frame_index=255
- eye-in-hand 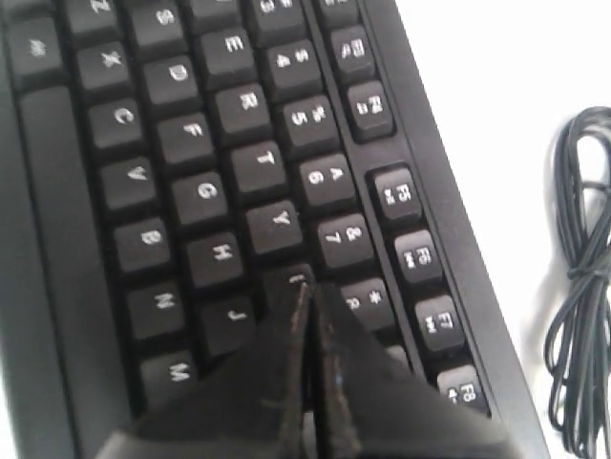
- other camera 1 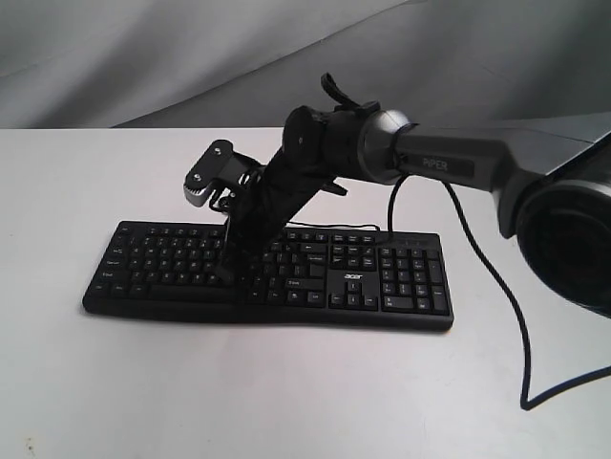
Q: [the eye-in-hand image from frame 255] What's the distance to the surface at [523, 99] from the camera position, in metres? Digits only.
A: 0.174
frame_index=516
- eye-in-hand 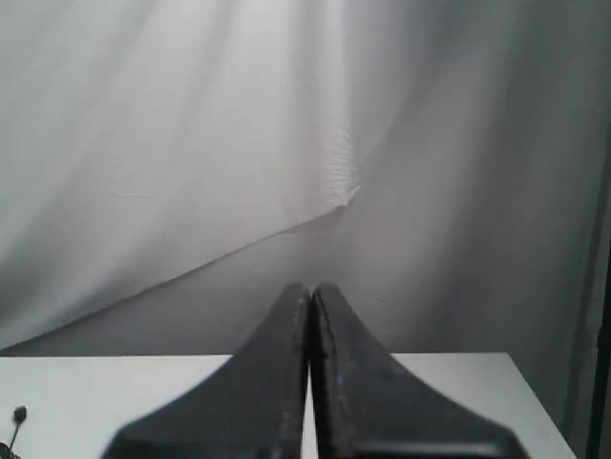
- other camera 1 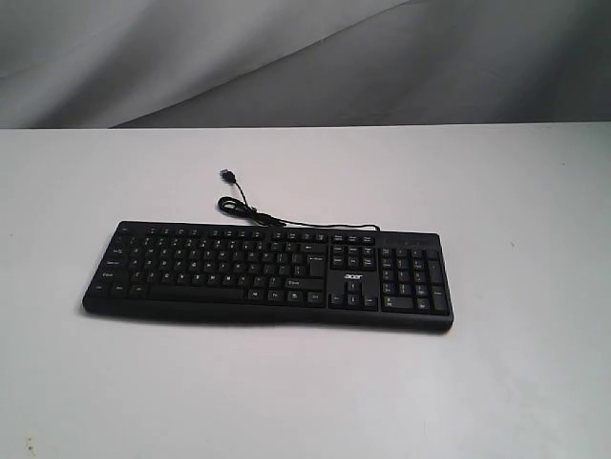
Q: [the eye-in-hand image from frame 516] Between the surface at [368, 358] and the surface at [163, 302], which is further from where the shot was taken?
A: surface at [163, 302]
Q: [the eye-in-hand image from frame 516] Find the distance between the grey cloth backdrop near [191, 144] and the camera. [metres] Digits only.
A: 0.869
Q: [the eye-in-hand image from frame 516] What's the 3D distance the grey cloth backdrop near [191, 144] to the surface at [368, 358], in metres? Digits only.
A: 0.833
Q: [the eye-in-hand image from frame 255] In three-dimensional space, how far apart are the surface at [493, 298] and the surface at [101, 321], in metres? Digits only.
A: 0.111
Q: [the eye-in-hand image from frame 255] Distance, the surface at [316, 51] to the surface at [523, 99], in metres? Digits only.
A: 0.081
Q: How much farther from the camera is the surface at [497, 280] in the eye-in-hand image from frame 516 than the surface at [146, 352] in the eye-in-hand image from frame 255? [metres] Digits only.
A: 0.828
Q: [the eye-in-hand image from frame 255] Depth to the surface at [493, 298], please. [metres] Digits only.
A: 0.137
